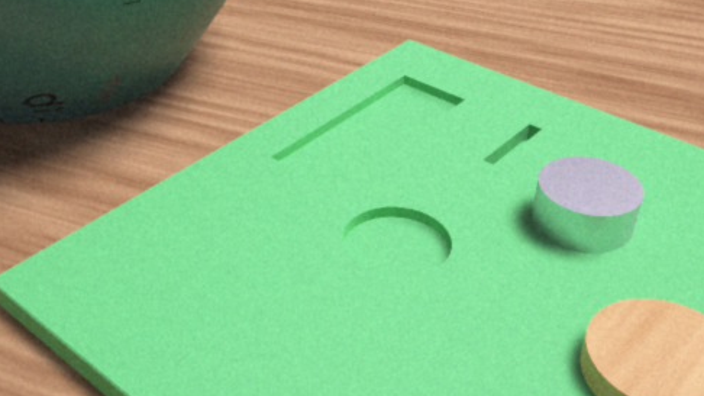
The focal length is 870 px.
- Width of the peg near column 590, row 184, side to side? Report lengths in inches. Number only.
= 1.2
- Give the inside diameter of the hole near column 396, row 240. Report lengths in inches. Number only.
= 1.3
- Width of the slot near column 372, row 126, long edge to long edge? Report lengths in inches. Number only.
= 1.1
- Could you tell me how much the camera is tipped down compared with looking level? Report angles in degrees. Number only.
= 37
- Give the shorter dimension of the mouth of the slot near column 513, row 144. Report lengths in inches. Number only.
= 0.2
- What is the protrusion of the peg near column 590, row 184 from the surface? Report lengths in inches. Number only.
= 0.5
